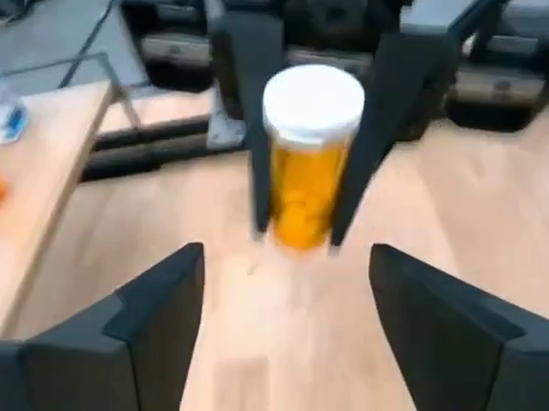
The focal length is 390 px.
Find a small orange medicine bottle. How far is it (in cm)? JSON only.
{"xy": [313, 93], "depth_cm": 10.1}
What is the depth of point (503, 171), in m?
0.436
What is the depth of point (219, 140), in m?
0.543
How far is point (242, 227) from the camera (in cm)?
46.1
